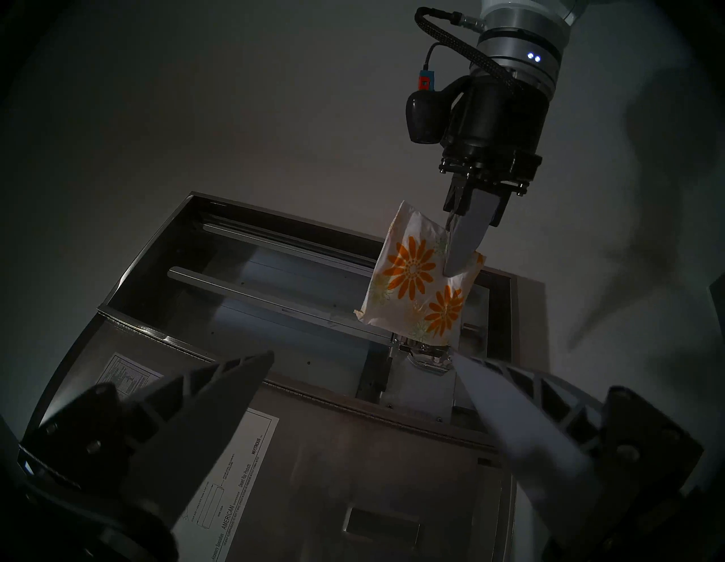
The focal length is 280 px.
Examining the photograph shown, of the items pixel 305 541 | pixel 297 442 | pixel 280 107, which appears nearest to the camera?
pixel 305 541

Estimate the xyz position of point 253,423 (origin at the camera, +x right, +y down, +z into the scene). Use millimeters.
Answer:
(-137, 179, 330)

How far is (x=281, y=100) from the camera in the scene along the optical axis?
62.2cm

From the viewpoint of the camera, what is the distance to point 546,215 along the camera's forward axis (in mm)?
653

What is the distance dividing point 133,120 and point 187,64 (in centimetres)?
33.2

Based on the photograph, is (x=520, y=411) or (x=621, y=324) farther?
(x=621, y=324)

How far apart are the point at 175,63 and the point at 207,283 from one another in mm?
644

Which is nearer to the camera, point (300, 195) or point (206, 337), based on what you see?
point (206, 337)

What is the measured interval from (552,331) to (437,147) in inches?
18.32

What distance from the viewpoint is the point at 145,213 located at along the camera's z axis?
0.59m

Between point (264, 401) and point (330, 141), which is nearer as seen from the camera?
point (264, 401)

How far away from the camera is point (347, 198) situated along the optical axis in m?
0.64

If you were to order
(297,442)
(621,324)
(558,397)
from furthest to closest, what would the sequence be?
(621,324)
(297,442)
(558,397)

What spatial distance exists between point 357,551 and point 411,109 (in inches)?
17.39

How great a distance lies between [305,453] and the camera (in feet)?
1.04

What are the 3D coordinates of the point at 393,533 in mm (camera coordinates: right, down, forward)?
(36, 285, 270)

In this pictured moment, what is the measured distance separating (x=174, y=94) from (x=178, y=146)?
0.509 ft

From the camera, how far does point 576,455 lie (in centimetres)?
5.1

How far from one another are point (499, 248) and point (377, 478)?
50.6 cm

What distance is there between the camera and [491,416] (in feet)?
0.27

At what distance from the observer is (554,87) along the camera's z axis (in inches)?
7.12

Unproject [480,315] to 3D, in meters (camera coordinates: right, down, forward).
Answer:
(0.197, 0.057, 0.449)

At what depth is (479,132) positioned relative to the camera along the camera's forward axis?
193 millimetres
